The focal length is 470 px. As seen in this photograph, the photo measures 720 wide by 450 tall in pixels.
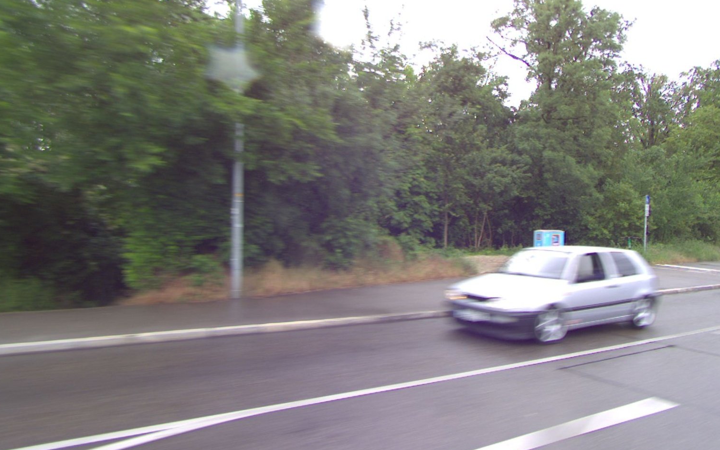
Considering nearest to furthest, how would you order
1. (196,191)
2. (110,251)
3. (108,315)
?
(108,315)
(196,191)
(110,251)

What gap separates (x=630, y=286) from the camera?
7.77 metres

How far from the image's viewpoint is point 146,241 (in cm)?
986

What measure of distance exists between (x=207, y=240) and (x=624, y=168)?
24510 mm

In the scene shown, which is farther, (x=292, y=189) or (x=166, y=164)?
(x=292, y=189)

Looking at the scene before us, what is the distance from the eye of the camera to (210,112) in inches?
341

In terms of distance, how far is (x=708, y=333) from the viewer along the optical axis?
724cm

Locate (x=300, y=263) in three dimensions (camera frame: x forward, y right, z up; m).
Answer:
(12.19, -1.53, -0.95)

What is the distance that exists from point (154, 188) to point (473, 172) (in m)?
18.9

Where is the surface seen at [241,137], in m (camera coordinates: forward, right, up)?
(9.90, -2.45, 1.74)

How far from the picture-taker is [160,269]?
9858mm

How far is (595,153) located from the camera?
101 ft

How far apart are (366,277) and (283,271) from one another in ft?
6.97

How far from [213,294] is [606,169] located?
2743cm

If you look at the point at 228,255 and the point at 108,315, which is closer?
the point at 108,315

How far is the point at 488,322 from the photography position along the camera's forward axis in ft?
24.3

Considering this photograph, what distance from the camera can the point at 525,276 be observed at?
24.5 feet

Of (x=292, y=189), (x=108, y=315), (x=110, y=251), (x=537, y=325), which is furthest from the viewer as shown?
(x=110, y=251)

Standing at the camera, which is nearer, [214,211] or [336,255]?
[214,211]

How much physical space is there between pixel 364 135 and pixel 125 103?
631 cm

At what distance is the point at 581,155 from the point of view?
99.2 ft

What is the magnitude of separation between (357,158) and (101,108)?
554cm

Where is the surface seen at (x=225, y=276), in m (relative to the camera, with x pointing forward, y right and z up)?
(10.22, -2.90, -1.07)
